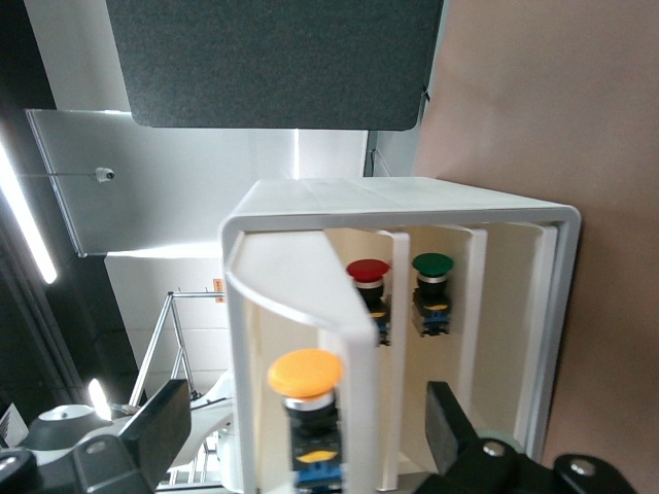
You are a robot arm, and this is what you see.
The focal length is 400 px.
Along the camera's viewing axis, the surface at (629, 341) is 28 cm out.
The estimated distance from the surface at (576, 464) to the surface at (324, 216) is 22 cm.
The distance separating the surface at (446, 409) and the surface at (210, 64) is roughly 266 cm.
Of the surface at (122, 464) and the surface at (210, 64), the one sitting further away is the surface at (210, 64).
